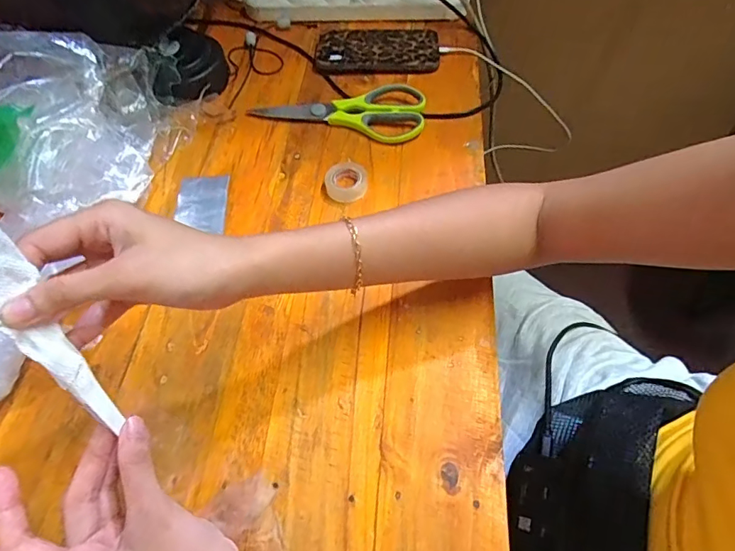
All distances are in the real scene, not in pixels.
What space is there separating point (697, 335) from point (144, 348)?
783 millimetres

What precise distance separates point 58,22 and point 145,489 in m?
0.635

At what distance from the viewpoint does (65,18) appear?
23.73 inches

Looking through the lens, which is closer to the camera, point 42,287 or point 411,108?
point 42,287

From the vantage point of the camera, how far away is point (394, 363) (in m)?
0.371

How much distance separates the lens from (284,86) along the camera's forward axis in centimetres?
56.3

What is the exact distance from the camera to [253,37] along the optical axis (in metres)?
0.605

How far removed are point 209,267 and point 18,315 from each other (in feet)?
0.295

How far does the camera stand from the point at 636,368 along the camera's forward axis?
0.522 metres

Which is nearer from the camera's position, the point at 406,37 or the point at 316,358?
the point at 316,358

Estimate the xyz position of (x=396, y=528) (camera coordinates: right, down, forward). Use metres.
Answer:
(0.020, 0.171, 0.311)

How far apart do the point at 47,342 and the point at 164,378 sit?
0.150 meters

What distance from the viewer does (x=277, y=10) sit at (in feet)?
2.016

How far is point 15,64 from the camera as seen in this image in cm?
37.4

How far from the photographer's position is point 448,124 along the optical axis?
517 mm

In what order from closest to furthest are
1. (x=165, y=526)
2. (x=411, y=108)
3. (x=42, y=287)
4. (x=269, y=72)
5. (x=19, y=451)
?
(x=42, y=287)
(x=165, y=526)
(x=19, y=451)
(x=411, y=108)
(x=269, y=72)

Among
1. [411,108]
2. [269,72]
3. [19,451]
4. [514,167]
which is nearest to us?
[19,451]

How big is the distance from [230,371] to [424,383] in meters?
0.158

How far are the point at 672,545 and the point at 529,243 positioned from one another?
22.4 centimetres

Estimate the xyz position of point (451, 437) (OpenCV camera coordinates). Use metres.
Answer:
(0.062, 0.119, 0.339)

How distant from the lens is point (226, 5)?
65.5 cm

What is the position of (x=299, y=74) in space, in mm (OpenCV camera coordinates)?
(-84, -250, 572)

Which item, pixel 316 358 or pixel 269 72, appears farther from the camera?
pixel 269 72
